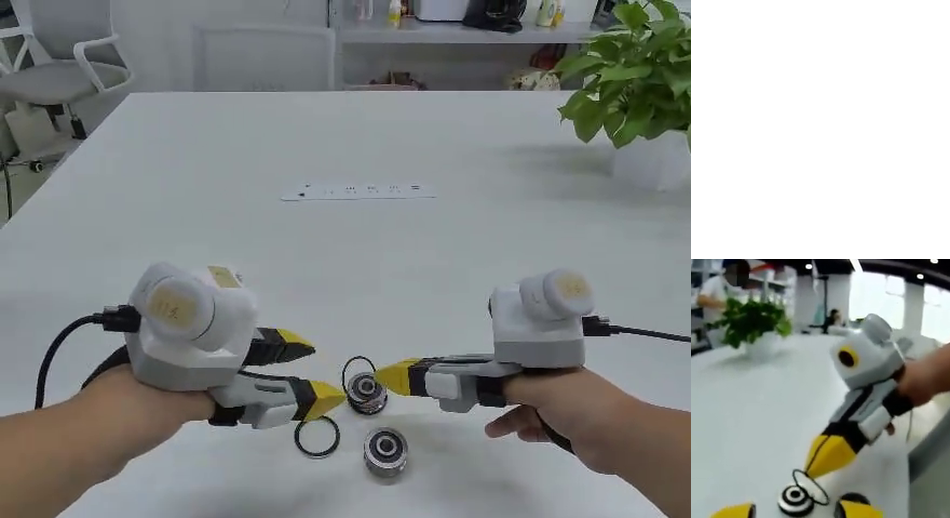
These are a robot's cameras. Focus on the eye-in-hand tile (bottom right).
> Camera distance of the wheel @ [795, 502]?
16.5 centimeters.
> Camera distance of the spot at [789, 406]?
39.6 centimeters.
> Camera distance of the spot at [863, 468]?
24.4 centimeters.
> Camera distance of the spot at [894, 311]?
444.8 centimeters.
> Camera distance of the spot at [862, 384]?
22.4 centimeters.
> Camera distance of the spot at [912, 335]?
450.9 centimeters.
